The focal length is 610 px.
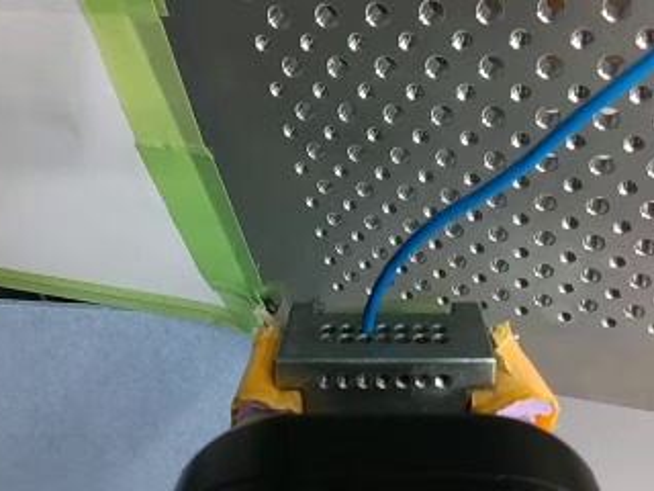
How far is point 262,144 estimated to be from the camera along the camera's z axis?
29.3cm

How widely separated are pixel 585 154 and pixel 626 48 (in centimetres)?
4.4

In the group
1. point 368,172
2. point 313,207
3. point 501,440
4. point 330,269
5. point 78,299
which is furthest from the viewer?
point 78,299

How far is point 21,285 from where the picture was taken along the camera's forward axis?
0.500 meters

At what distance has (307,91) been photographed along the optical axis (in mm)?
261

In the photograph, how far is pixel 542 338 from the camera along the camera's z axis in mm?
314

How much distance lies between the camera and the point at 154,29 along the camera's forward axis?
269 millimetres

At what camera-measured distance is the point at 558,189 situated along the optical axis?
247 millimetres

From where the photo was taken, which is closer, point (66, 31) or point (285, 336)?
point (285, 336)

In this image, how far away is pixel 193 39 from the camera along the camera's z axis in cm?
26.5

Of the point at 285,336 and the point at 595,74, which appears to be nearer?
the point at 285,336

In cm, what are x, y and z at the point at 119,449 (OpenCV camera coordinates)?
(-19.1, 18.8, 58.1)

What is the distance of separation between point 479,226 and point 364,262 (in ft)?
0.242

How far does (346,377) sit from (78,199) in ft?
0.989

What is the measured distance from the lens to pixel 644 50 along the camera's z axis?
197mm

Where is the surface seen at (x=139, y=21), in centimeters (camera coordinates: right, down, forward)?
(-7.8, -9.4, 26.9)

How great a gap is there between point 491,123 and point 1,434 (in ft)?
1.867

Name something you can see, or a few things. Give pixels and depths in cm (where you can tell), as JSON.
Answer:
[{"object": "tabletop", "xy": [650, 254], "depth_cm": 25.2}, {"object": "blue cable", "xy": [509, 179]}, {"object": "green tape", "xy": [187, 174], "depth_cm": 32.8}]
